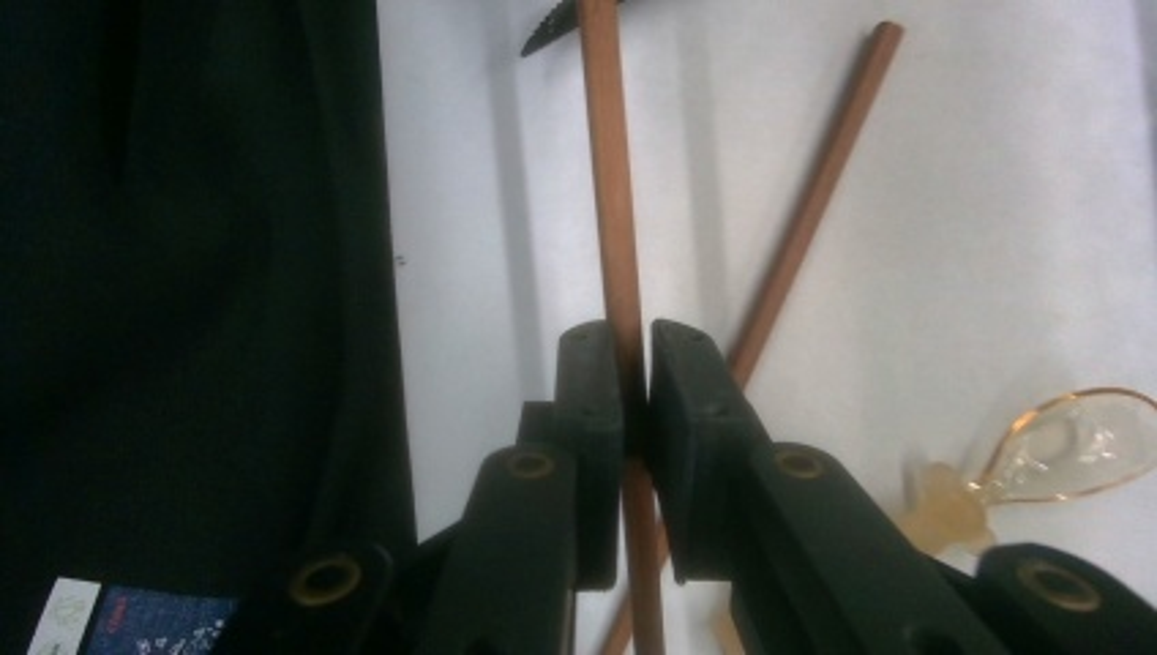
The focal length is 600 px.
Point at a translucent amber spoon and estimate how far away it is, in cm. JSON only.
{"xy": [1079, 443], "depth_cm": 16.8}
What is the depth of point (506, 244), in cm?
16.4
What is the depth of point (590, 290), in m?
0.165
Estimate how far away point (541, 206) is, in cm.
16.5
